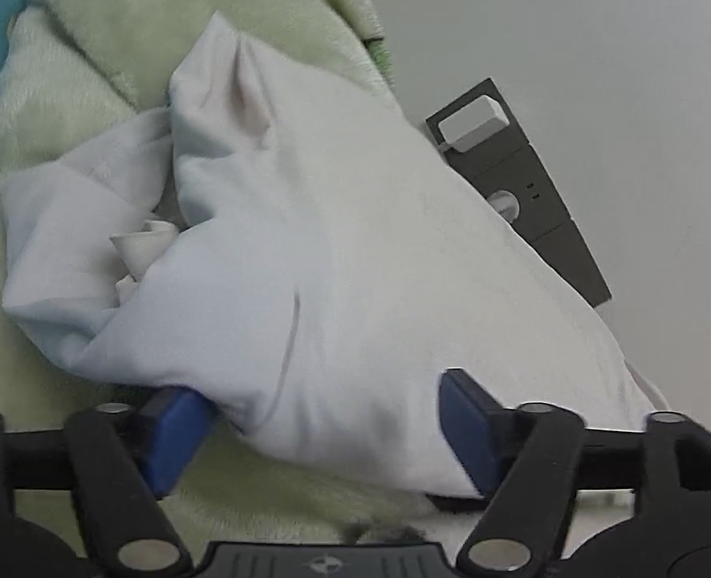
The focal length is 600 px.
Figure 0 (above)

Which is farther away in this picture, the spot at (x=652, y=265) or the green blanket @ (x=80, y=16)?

the spot at (x=652, y=265)

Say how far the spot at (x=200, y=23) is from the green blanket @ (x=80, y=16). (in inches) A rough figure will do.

3 inches

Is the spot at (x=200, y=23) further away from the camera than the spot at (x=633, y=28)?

no

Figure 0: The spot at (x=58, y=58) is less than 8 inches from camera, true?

no

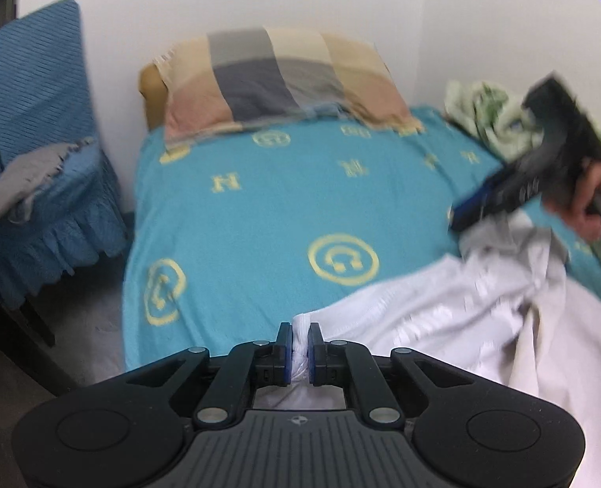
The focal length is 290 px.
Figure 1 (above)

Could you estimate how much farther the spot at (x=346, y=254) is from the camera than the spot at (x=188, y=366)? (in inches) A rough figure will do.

8 inches

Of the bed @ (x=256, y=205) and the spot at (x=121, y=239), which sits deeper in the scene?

the spot at (x=121, y=239)

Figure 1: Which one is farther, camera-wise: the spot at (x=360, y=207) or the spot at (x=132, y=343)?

the spot at (x=360, y=207)

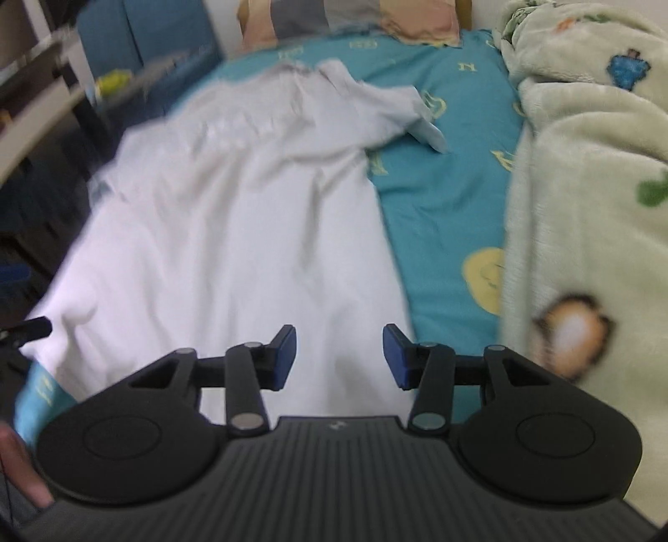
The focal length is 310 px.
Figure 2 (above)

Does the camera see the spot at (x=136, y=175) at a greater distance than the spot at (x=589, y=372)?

yes

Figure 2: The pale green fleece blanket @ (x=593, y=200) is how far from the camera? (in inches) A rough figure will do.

5 inches

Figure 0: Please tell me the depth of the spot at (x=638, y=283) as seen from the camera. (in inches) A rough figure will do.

20 inches

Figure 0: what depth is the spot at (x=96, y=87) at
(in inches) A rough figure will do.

10 inches

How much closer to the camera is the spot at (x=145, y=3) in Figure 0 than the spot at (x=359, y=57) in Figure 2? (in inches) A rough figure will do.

13 inches

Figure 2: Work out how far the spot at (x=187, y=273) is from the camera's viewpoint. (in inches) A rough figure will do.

11 inches

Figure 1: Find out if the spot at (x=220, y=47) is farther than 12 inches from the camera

yes

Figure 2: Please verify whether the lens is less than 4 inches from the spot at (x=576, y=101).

no

